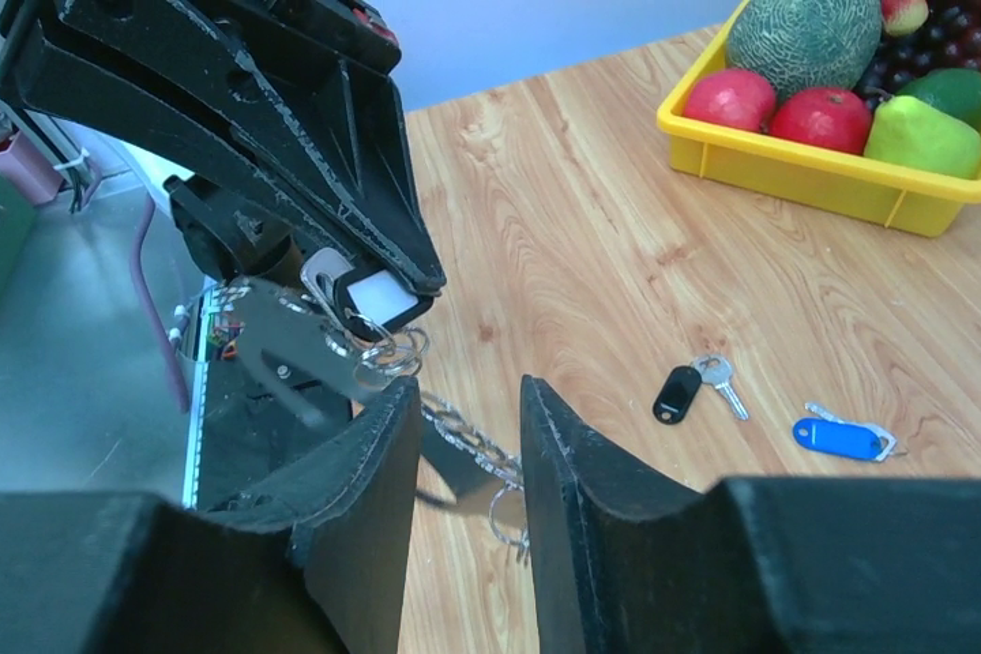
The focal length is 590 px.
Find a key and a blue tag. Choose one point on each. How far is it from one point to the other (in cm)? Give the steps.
Key: pixel (713, 367), depth ≈ 41.7 cm
Blue tag: pixel (829, 436), depth ≈ 36.7 cm
Offset across the image ≈ 6.7 cm
Depth offset = 41.7 − 36.7 = 5.0 cm
Distance = √(offset across the image² + depth offset²) = √(6.7² + 5.0²) = 8.4 cm
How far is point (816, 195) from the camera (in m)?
0.47
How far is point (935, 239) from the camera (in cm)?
44.9
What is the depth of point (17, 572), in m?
0.03
